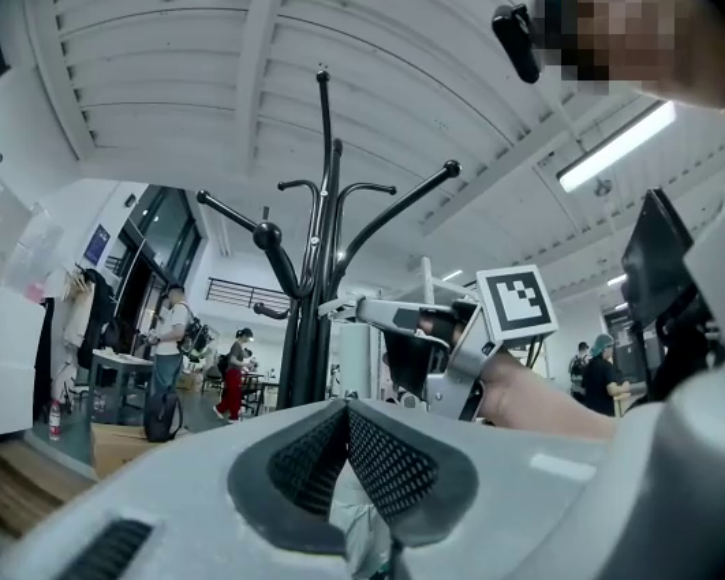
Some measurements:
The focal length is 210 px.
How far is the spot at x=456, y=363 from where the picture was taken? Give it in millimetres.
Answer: 160 mm
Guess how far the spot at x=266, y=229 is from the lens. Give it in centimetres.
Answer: 14.1 cm
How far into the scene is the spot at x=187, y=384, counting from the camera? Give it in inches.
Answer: 149.5 in
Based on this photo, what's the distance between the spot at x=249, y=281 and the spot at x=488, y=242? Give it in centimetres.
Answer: 604.0 cm
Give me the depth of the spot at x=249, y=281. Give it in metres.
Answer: 5.728 m
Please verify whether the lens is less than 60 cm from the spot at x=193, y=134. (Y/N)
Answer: N
